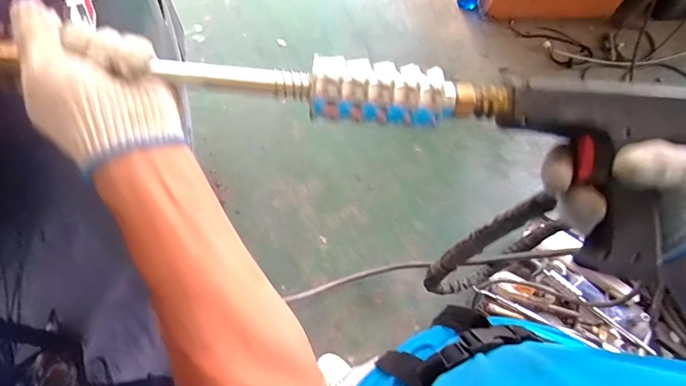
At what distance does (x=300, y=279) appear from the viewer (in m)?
1.484

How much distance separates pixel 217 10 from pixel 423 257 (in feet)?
4.541

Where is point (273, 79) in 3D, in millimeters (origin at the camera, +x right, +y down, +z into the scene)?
(-52, -85, 315)

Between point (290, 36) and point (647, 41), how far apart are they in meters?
1.566

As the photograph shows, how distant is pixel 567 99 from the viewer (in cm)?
31.2

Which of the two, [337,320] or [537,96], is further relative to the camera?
[337,320]

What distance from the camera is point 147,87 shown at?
0.288 meters

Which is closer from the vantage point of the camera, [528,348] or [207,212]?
[207,212]

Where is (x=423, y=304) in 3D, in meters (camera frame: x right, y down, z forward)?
(0.269, 0.370, 1.424)

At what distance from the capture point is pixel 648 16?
1.627m

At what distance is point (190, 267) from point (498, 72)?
5.925 feet

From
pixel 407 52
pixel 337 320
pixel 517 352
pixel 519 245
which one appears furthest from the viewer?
pixel 407 52

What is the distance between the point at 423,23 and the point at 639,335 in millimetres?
1490

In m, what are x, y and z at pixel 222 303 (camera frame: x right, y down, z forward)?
(-0.082, 0.074, 0.288)

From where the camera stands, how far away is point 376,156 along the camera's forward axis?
5.135 feet

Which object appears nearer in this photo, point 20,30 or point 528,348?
point 20,30

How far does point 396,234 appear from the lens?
60.55 inches

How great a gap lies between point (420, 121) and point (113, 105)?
208 mm

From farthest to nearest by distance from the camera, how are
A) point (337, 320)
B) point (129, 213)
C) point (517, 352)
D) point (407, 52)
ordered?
point (407, 52), point (337, 320), point (517, 352), point (129, 213)

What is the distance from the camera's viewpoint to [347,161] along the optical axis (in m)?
1.587

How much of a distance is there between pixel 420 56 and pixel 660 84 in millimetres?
1105

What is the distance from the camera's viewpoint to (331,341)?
1.372m

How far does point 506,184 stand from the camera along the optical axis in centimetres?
144.7
